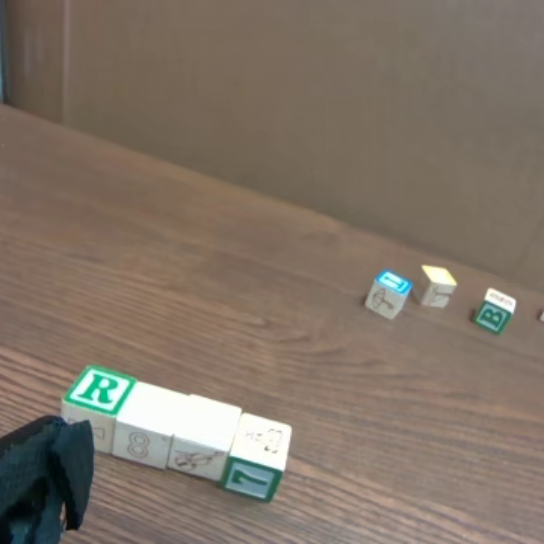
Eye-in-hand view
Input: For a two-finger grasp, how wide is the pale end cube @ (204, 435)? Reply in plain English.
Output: I'd put it at 0.029 meters.
